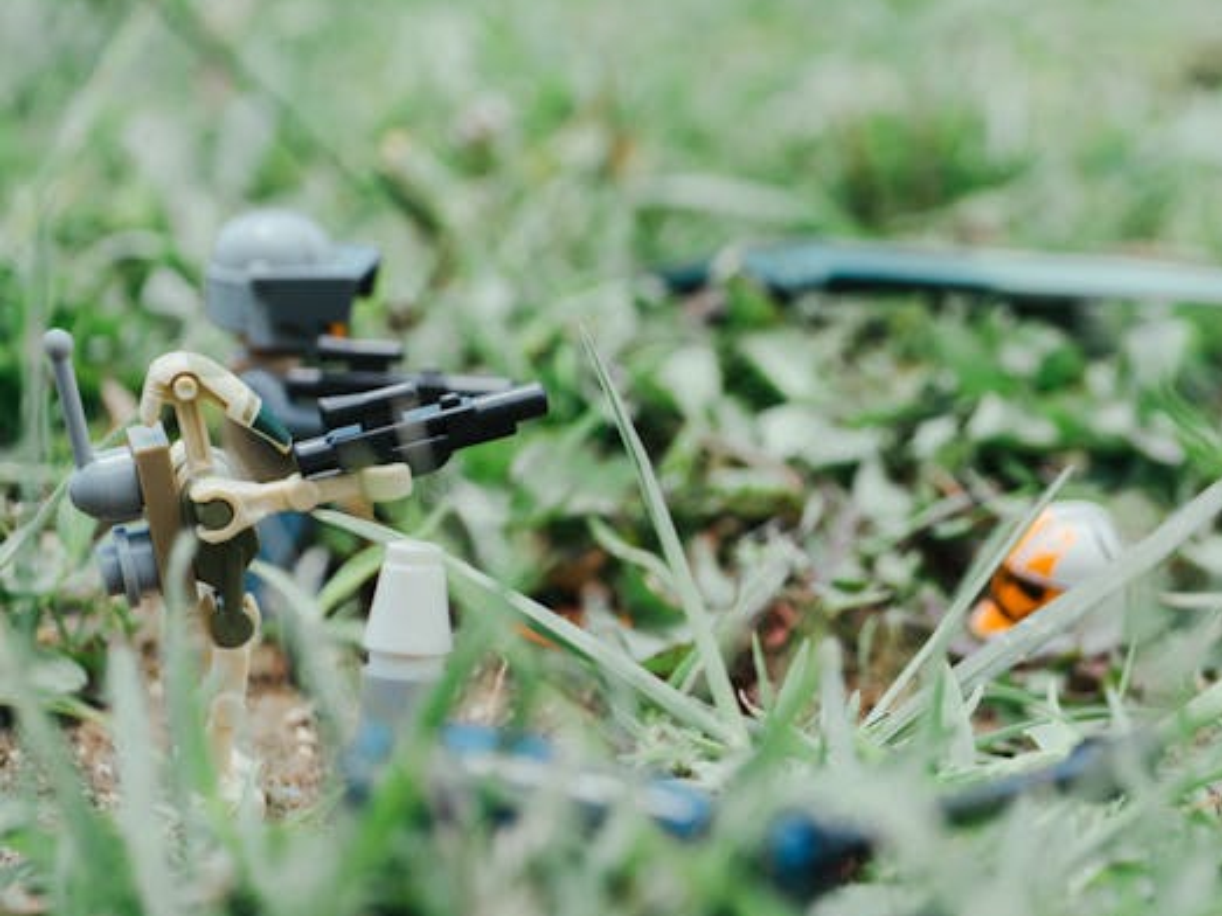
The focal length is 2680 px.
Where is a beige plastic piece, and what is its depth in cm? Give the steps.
Position in the image: (293, 496)
Endpoints: (195, 503), (412, 477)
Apparent size = √((412 − 195)² + (503 − 477)²) = 219 px
Real size ≈ 1.8 cm
Distance from the camera = focal length × real size ÷ apparent size = 2680 × 1.8 ÷ 219 = 22.0 cm
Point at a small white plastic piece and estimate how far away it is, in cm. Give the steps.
Position in the image: (405, 634)
Endpoints: (391, 730), (421, 543)
Apparent size = √((421 − 391)² + (730 − 543)²) = 189 px
Real size ≈ 1.5 cm
Distance from the camera = focal length × real size ÷ apparent size = 2680 × 1.5 ÷ 189 = 21.3 cm
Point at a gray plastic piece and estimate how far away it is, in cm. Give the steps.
Position in the image: (283, 281)
Endpoints: (206, 279), (375, 283)
Apparent size = √((375 − 206)² + (283 − 279)²) = 169 px
Real size ≈ 1.6 cm
Distance from the camera = focal length × real size ÷ apparent size = 2680 × 1.6 ÷ 169 = 25.4 cm
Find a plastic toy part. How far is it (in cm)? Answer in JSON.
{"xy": [994, 274], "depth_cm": 31.0}
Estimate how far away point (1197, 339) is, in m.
0.307
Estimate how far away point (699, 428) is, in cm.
28.3
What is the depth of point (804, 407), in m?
0.291
